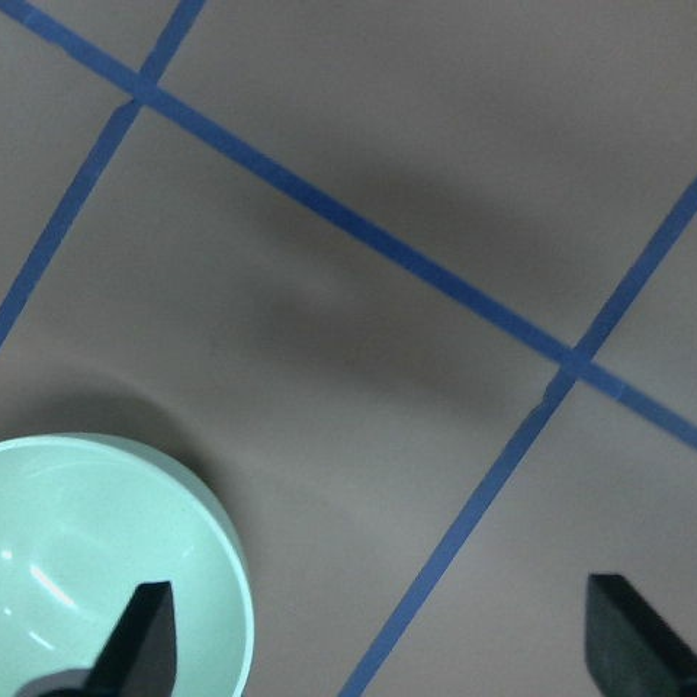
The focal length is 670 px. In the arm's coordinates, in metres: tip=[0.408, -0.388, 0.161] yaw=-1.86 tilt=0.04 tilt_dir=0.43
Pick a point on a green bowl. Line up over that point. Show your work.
Green bowl: pixel (15, 562)
Spot straight below the gripper: (362, 447)
Gap right in the image ≈ -0.162 m
Gap up in the image ≈ -0.049 m
Image right, in the arm's axes = (cos(yaw), sin(yaw)) = (cos(-1.86), sin(-1.86)) = (-0.285, -0.958)
Image up, in the arm's axes = (-sin(yaw), cos(yaw)) = (0.958, -0.285)
Move = gap right × image right + gap up × image up = -0.162 × (-0.285, -0.958) + (-0.049) × (0.958, -0.285) = (-0.001, 0.169) m
Goal = tip + move = (0.408, -0.388) + (-0.001, 0.169) = (0.407, -0.219) m
Length of the move = √((-0.001)² + 0.169²) = 0.169 m
Lined up already (within 0.02 m)? 0.169 ≥ 0.02, so no
